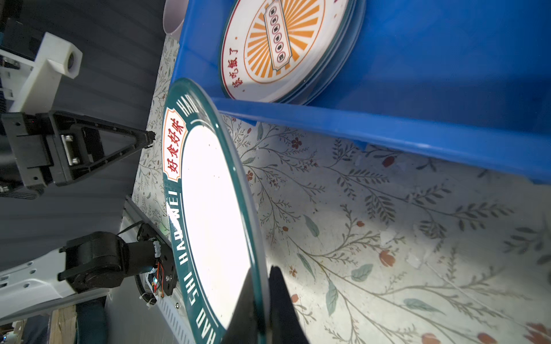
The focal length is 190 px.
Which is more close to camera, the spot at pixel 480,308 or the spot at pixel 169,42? The spot at pixel 480,308.
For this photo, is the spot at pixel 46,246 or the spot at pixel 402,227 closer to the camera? The spot at pixel 402,227.
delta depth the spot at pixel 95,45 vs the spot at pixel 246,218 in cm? 45.7 centimetres.
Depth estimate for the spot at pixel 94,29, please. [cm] 52.1 centimetres.
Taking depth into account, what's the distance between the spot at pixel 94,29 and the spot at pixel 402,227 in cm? 78.7 centimetres.
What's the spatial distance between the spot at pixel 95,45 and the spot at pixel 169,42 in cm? 18.8 centimetres.
